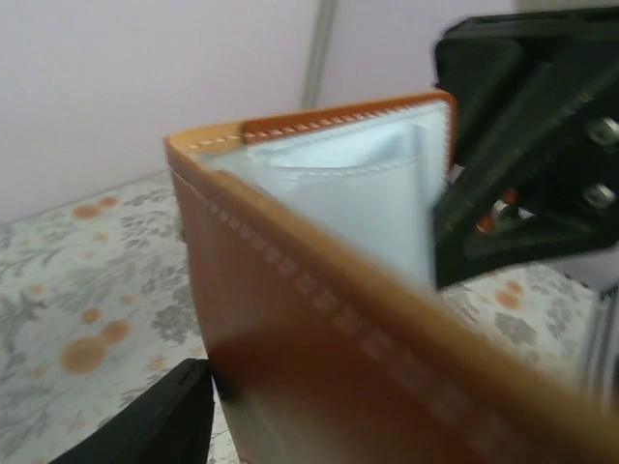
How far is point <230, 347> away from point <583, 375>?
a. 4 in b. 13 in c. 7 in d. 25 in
d
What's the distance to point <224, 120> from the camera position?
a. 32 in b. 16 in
a
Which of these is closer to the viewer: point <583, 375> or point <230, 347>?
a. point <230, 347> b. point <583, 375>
a
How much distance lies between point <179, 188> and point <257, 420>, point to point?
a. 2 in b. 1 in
a
